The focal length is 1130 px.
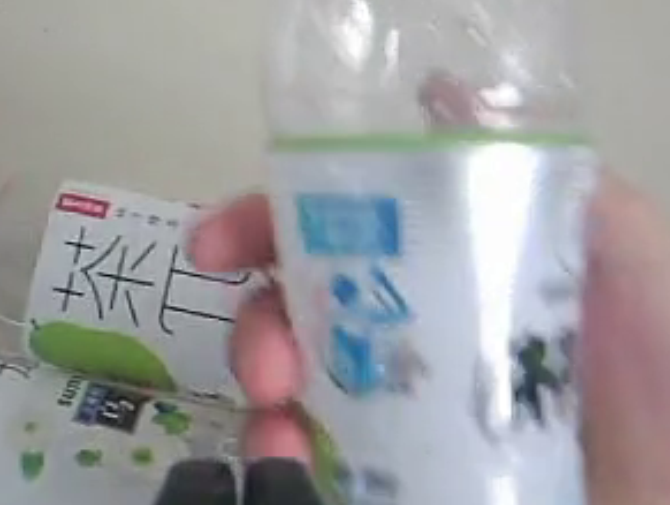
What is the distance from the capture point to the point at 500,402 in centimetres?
19.0

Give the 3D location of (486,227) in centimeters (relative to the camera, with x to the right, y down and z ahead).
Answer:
(2.4, -0.4, 18.6)

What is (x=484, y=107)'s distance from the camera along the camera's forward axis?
18.7 centimetres

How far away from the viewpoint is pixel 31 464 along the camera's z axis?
33.7 cm

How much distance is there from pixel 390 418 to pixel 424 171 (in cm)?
4.2

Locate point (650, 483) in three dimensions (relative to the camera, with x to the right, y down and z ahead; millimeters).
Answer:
(65, 47, 244)

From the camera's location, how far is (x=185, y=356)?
13.70 inches

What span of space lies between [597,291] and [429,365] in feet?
0.21

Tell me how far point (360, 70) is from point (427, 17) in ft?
0.05

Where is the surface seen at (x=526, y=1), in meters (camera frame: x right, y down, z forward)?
(0.032, -0.042, 0.193)

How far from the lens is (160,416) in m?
0.35

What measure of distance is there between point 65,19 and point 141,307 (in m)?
0.14

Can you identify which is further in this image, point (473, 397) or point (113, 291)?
point (113, 291)

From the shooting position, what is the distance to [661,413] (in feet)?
0.79

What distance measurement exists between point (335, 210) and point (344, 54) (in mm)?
27

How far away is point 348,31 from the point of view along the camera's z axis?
19.3cm

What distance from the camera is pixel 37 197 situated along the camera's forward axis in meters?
0.41

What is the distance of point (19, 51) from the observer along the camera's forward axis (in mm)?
422

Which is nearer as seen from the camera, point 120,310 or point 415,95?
point 415,95
